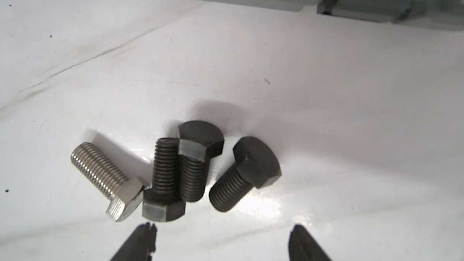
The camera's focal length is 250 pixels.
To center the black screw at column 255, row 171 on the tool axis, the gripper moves 1.9 centimeters to the right and 0.5 centimeters up.
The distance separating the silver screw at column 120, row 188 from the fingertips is 7.6 centimeters.
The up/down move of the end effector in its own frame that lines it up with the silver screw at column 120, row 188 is 2.1 centimeters down.
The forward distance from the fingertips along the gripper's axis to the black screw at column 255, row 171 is 2.9 centimeters.
